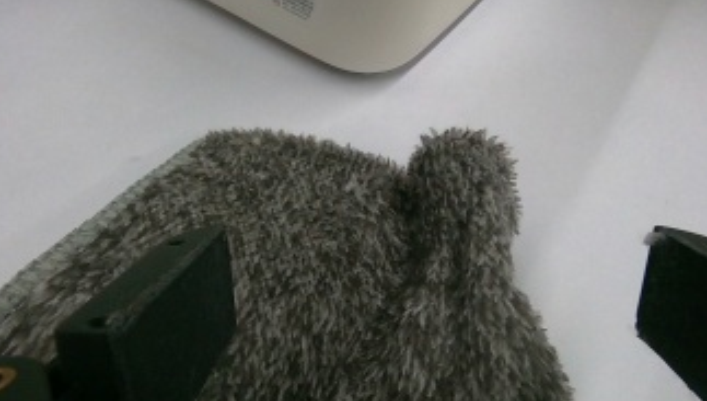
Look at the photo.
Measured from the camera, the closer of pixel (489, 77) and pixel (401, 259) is pixel (401, 259).
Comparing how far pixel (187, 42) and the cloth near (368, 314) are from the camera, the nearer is the cloth near (368, 314).
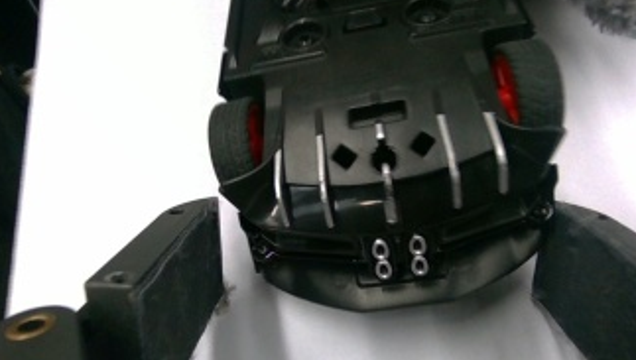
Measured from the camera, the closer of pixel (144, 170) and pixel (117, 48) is pixel (144, 170).
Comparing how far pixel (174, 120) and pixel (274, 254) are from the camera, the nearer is pixel (274, 254).
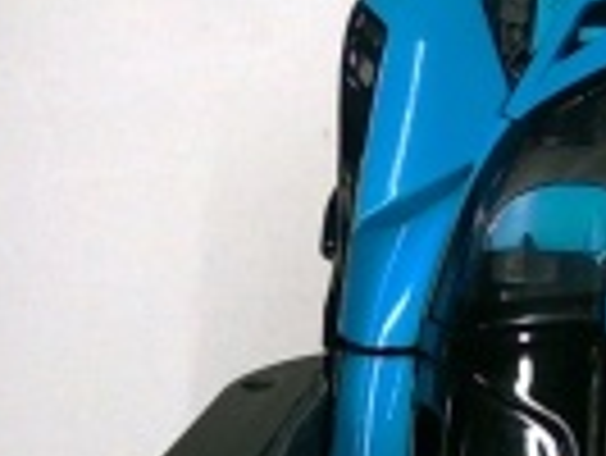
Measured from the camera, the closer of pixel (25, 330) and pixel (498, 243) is pixel (498, 243).
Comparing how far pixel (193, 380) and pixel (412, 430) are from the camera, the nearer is pixel (412, 430).
